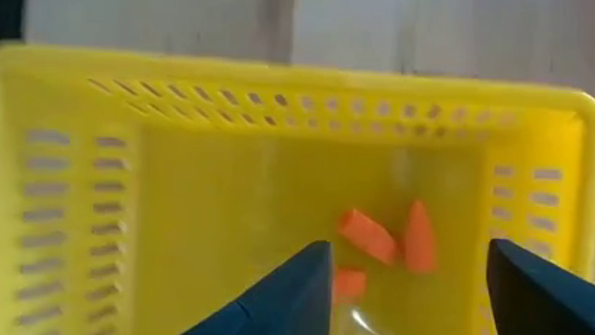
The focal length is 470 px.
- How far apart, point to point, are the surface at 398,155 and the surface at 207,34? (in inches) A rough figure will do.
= 3
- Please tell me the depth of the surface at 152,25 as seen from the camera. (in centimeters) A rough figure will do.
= 18
